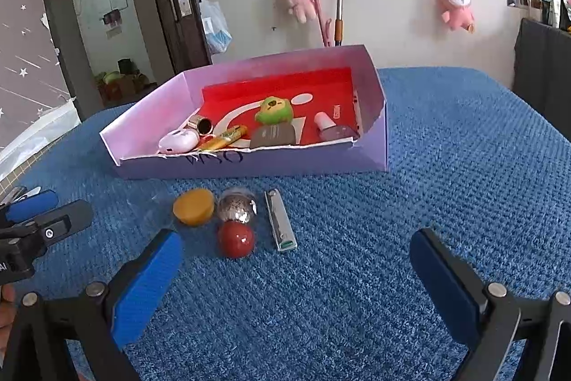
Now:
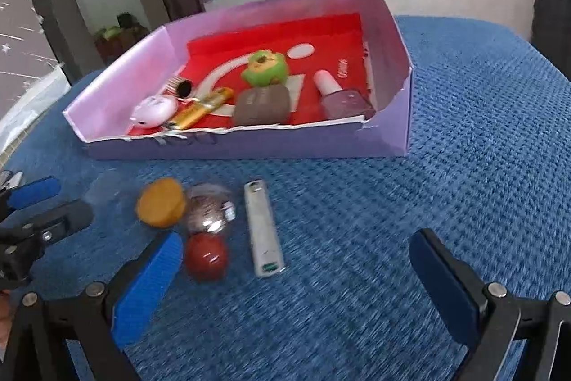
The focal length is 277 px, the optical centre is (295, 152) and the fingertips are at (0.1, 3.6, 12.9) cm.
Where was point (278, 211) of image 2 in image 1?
[290, 210]
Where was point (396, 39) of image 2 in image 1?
[375, 83]
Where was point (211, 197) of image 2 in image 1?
[239, 196]
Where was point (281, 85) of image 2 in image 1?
[288, 124]
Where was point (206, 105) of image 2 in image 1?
[226, 138]
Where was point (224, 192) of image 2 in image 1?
[249, 194]
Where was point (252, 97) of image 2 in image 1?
[265, 131]
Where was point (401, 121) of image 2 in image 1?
[381, 144]
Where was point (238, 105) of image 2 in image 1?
[253, 139]
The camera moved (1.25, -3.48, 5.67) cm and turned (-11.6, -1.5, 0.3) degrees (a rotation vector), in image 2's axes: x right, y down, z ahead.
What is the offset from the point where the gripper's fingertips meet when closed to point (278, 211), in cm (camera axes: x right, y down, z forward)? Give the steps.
Match in image 1: (290, 210)
Lens distortion: small
With the camera's turn undone = (290, 210) rotated by (11.6, 1.5, -0.3) degrees = (297, 153)
Shift in y = 153 - 211 = -58 px
Pixels from centre = 153 - 152 = 1 px
Depth = (focal length · move down - pixels from centre · move ahead) / shift = (277 · (-3.48) - 1 · 5.67) / (-58) = (-963.96 - 5.67) / (-58) = -969.63 / (-58) = 16.7 cm
Right of the camera = (x - centre x) · depth / focal length = (278 - 295) · 16.7 / 277 = -1.0 cm
Down from the camera = (y - centre y) · depth / focal length = (211 - 152) · 16.7 / 277 = 3.6 cm
Offset = (right, down, depth) - fingertips = (-1.0, 3.6, 16.7) - (0.1, 3.6, 12.9) = (-1.1, 0.0, 3.8) cm
Between the fingers? no
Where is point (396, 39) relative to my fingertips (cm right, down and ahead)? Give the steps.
Match in image 1: (375, 83)
Lens distortion: too large to triangulate
Estimated depth ≈ 18.0 cm
Right of the camera ≈ 7.4 cm
Down from the camera ≈ -8.2 cm
Offset = (right, down, depth) - fingertips = (7.4, -8.2, 18.0) - (0.1, 3.6, 12.9) = (7.3, -11.8, 5.1) cm
Between the fingers? no
